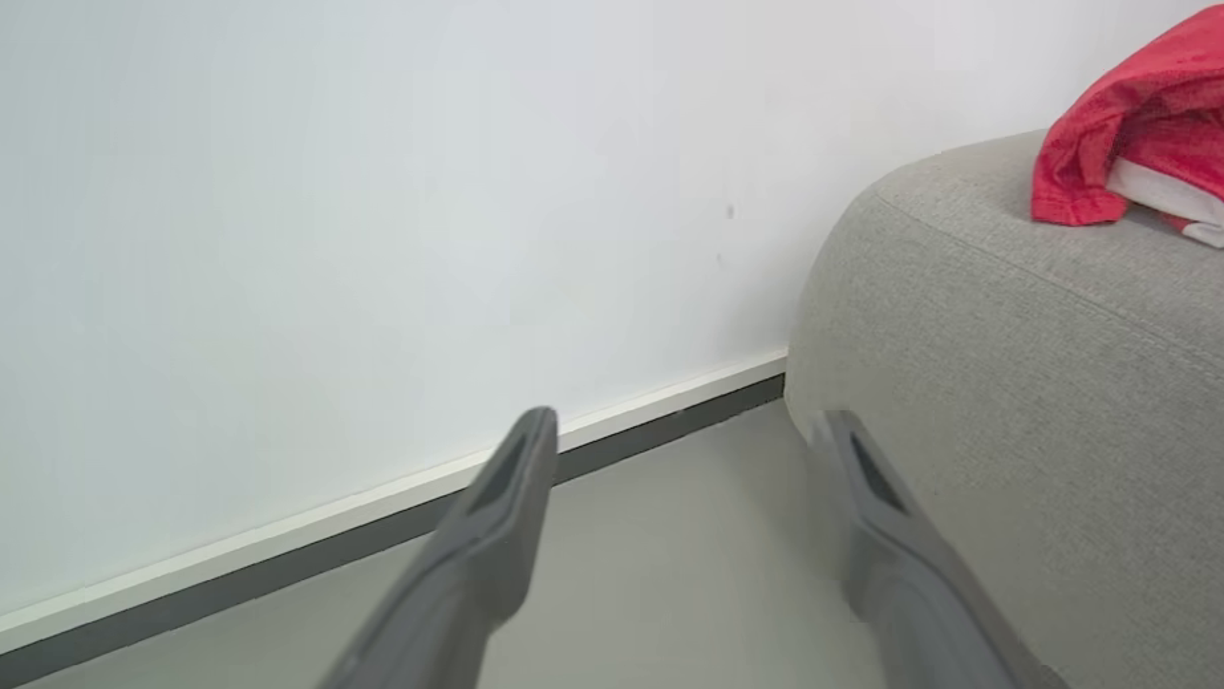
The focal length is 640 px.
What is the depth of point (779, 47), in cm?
53.5
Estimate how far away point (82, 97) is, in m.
0.33
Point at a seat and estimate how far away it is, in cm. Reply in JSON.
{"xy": [1159, 404], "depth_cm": 33.1}
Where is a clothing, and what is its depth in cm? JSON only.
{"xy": [1211, 128], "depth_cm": 35.0}
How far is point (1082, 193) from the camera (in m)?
0.39
